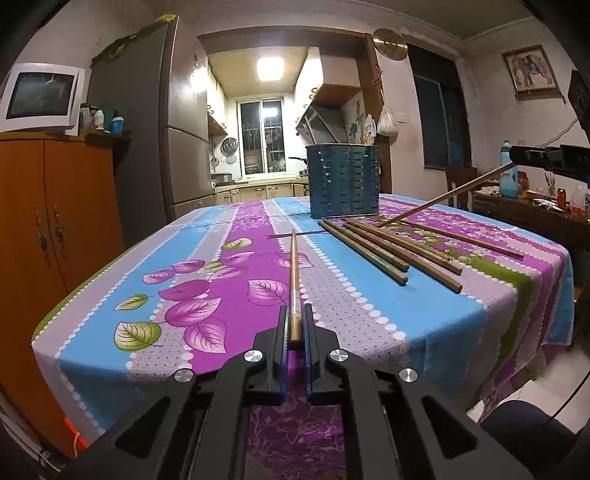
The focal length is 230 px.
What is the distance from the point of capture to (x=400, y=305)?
139mm

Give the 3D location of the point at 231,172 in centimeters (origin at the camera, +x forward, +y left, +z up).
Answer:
(343.3, 100.7, 127.2)

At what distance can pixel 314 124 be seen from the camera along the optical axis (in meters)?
2.547

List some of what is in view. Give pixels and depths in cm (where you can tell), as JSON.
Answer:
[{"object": "chopstick", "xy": [294, 281], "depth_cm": 17.9}, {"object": "loose chopsticks", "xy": [369, 247]}, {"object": "blue slotted utensil holder", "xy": [345, 181], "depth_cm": 40.1}, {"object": "tablecloth", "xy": [177, 259], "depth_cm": 26.1}]

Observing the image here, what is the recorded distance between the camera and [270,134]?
3480 mm

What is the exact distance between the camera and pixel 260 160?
358.2 centimetres

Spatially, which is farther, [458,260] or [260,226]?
[260,226]

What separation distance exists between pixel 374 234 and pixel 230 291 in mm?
215

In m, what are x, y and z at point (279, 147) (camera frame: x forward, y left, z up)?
(3.575, 0.243, 1.751)

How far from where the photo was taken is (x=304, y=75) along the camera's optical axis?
210.3 centimetres

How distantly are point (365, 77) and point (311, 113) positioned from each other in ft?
3.183

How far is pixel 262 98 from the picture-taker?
10.348ft

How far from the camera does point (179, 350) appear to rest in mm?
110

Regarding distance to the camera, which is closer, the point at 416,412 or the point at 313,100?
the point at 416,412

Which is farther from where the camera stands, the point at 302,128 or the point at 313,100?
the point at 302,128

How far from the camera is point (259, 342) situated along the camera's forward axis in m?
0.089

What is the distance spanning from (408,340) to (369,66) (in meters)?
2.076

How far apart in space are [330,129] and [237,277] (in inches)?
98.16
